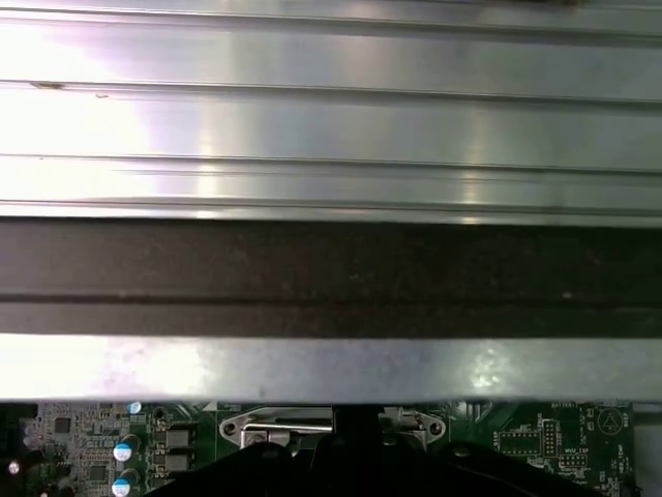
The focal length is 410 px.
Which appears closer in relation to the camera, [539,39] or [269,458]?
[269,458]

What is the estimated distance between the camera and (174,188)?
0.227 meters

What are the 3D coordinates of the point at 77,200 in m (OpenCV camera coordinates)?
(-0.140, -0.030, 0.223)

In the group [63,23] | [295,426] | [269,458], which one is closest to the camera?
[269,458]

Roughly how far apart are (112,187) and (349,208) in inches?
5.20

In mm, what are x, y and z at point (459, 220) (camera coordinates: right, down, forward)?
(74, -20, 236)

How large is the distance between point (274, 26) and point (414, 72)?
81 mm

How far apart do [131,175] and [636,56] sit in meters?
0.290

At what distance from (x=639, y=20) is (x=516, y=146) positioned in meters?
0.098

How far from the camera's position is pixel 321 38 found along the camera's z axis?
0.224 meters

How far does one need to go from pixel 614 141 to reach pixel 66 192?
1.013 ft

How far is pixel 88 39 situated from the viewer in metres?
0.219

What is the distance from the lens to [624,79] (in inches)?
8.94

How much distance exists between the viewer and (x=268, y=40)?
0.731 ft

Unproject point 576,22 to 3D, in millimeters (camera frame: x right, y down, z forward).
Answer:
(138, -130, 227)

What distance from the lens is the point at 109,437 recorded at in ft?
0.599

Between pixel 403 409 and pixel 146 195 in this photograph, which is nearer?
pixel 403 409

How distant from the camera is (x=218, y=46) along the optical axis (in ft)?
0.729

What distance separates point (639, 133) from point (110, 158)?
0.298 m

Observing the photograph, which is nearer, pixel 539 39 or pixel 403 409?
pixel 403 409

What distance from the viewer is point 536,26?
0.227 meters

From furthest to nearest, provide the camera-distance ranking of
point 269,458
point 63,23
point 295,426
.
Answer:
point 63,23 > point 295,426 > point 269,458

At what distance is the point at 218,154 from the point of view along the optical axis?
225 mm
